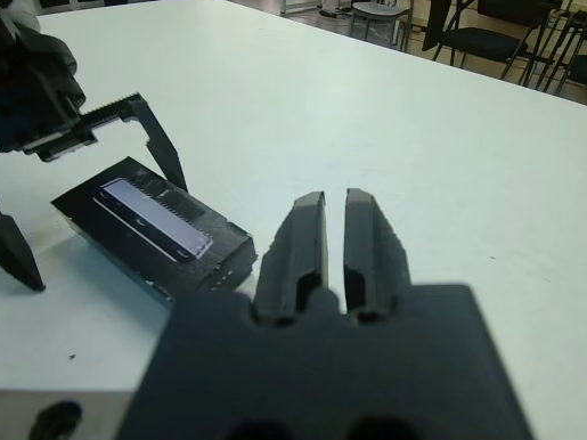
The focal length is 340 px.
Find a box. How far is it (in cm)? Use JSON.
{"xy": [179, 249], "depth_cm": 19.2}
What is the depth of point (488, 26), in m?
2.24
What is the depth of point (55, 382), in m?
0.16
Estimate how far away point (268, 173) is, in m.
0.31
